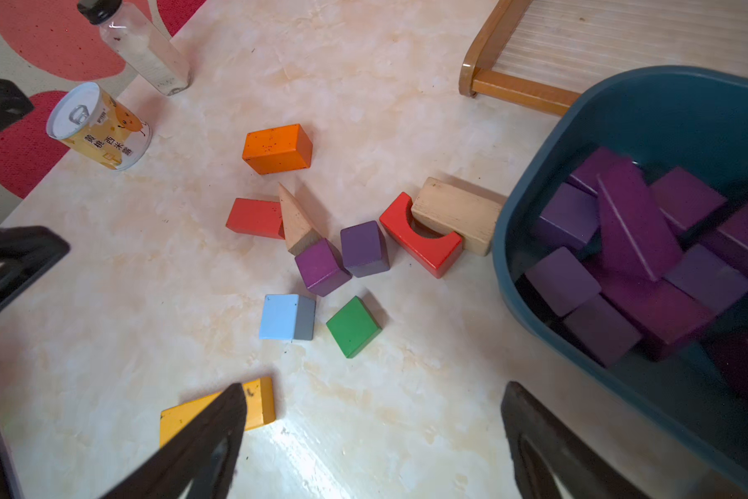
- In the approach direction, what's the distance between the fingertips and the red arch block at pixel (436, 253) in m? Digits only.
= 0.106
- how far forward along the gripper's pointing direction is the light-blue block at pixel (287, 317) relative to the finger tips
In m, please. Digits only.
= 0.095
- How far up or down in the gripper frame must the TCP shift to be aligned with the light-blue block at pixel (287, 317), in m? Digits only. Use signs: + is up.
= -0.050
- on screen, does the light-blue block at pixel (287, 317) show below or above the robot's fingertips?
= Above.
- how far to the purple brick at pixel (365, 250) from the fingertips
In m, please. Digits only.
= 0.118
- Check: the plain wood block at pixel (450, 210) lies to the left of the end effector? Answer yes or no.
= No.
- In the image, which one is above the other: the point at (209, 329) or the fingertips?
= The point at (209, 329).
